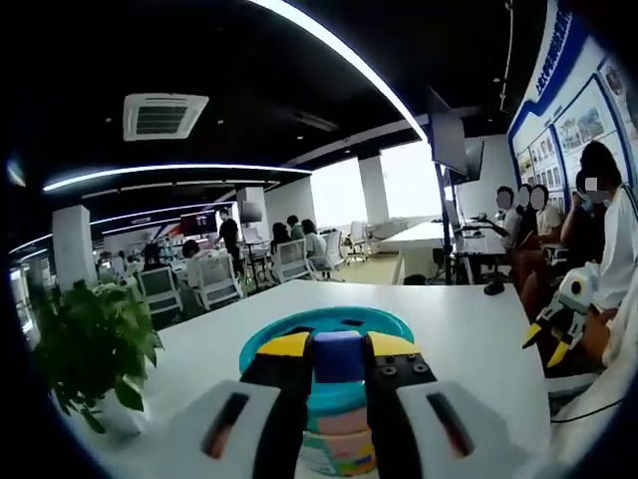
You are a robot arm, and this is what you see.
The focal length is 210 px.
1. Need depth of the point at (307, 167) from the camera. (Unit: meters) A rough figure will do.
~5.53 m
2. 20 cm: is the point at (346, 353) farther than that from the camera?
No
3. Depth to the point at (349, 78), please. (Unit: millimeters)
~2193 mm
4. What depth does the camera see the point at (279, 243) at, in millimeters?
~2496 mm
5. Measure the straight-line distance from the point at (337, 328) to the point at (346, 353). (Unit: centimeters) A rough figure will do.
~17 cm
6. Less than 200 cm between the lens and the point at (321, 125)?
No
